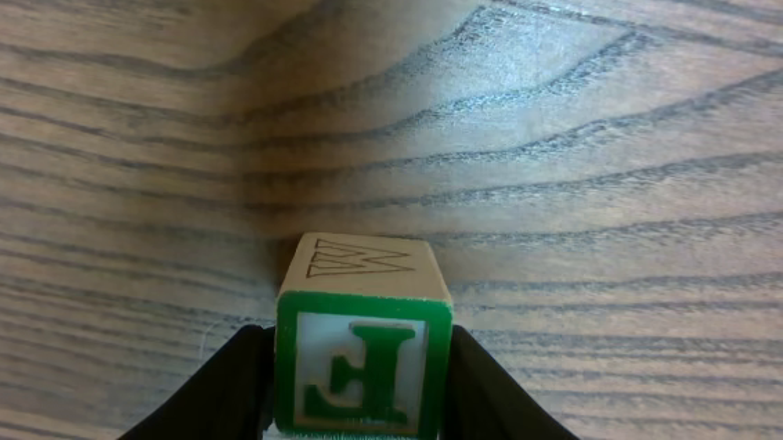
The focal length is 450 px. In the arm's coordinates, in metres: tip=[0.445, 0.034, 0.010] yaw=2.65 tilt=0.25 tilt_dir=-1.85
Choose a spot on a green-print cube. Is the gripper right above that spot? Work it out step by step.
Green-print cube: at (365, 309)
Spot straight below the gripper: (337, 351)
Error right in the image ≈ 0.005 m
Error up in the image ≈ 0.018 m
Image right, in the arm's axes = (cos(yaw), sin(yaw)) = (cos(2.65), sin(2.65)) = (-0.882, 0.472)
Image up, in the arm's axes = (-sin(yaw), cos(yaw)) = (-0.472, -0.882)
Move = error right · image right + error up · image up = 0.005 · (-0.882, 0.472) + 0.018 · (-0.472, -0.882) = (-0.013, -0.014) m
Goal = tip + move = (0.445, 0.034) + (-0.013, -0.014) = (0.432, 0.020) m
Distance to move = √((-0.013)² + (-0.014)²) = 0.019 m
Lined up (within 0.02 m)? 0.019 < 0.02, so yes
